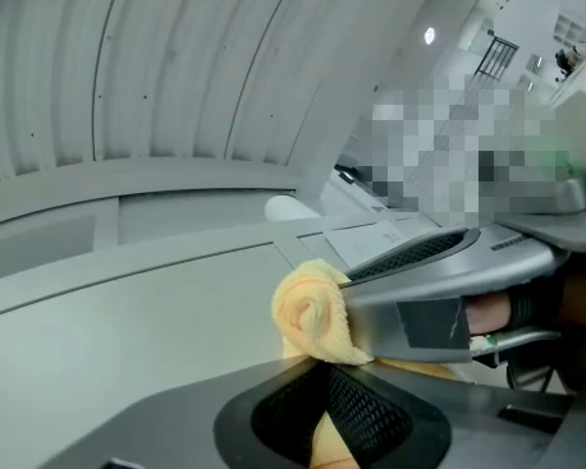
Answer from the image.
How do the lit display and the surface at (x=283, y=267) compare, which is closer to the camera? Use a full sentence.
This image doesn't seem to have a lit display in it.
At which pixel can you see the cloth, and how far away, in inches?
(x=316, y=320), 2.7 inches
Give me the range from the camera to the surface at (x=274, y=86). Use a full sentence.
The camera is separated from the surface at (x=274, y=86) by 41.3 inches.
What is the true 3D distance from the surface at (x=371, y=157) to the surface at (x=306, y=191)? Use a full sentence.
As the crow flies, the surface at (x=371, y=157) to the surface at (x=306, y=191) is 166.6 inches.
